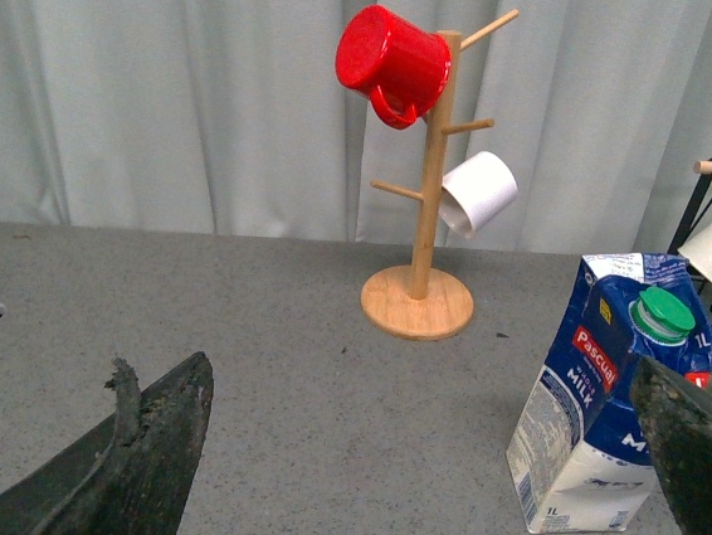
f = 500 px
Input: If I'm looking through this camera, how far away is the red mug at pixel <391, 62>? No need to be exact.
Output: 0.38 m
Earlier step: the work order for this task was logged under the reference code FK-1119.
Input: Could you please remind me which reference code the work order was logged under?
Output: The work order was logged under the reference code FK-1119.
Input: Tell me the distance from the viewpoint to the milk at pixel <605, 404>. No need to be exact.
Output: 0.27 m
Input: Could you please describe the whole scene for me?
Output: A wooden stand with pegs is on a speckled grey surface, holding a red mug and a white mug, with a pale curtain behind it. A blue and white milk carton with a green cap is on the right, partly hidden by one of the dark gripper fingers. Part of a black frame and something white can also be seen at the right edge.
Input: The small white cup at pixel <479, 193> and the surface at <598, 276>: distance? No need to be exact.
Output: 0.23 m
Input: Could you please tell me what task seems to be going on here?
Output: Possibly hanging or removing mugs.
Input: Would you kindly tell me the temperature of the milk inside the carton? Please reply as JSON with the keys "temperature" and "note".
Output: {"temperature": null, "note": "I'm sorry, but the temperature of the milk can't be told from a photo."}
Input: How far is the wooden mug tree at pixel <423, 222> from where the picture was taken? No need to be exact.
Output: 0.51 m
